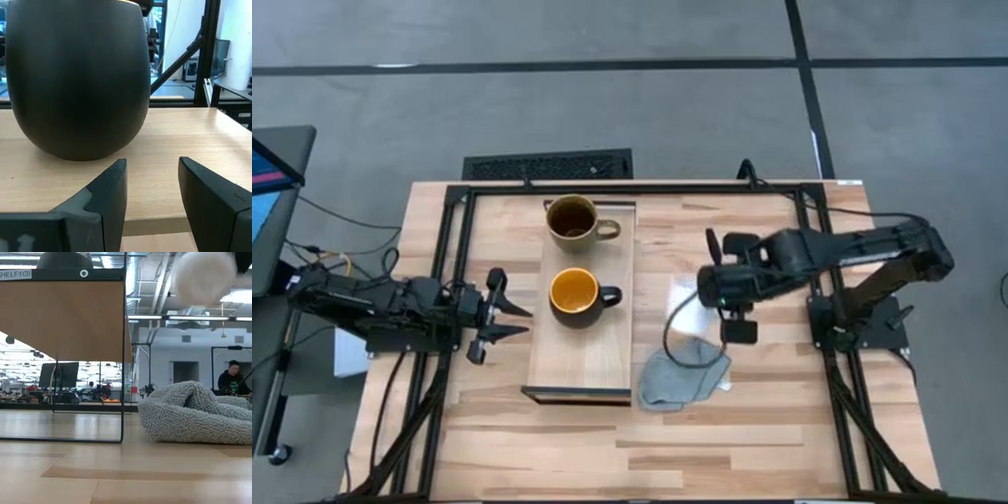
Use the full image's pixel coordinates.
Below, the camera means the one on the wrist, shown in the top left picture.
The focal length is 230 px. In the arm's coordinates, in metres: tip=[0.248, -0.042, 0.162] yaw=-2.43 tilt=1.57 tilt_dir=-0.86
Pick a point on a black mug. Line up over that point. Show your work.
Black mug: at (78, 78)
Where the gripper would land: (147, 227)
Gap right in the picture: about -0.043 m
Gap up in the picture: about 0.041 m
Picture right, in the arm's axes = (cos(yaw), sin(yaw)) = (cos(-2.43), sin(-2.43)) = (-0.757, -0.653)
Picture up, in the arm's axes = (-sin(yaw), cos(yaw)) = (0.653, -0.757)
Move = gap right * picture right + gap up * picture up = -0.043 * (-0.757, -0.653) + 0.041 * (0.653, -0.757) = (0.059, -0.003) m
Goal = tip + move = (0.248, -0.042) + (0.059, -0.003) = (0.307, -0.045) m
Length of the move = sqrt(0.059^2 + (-0.003)^2) = 0.059 m
Lined up already (within 0.02 m)? 0.059 >= 0.02, so no
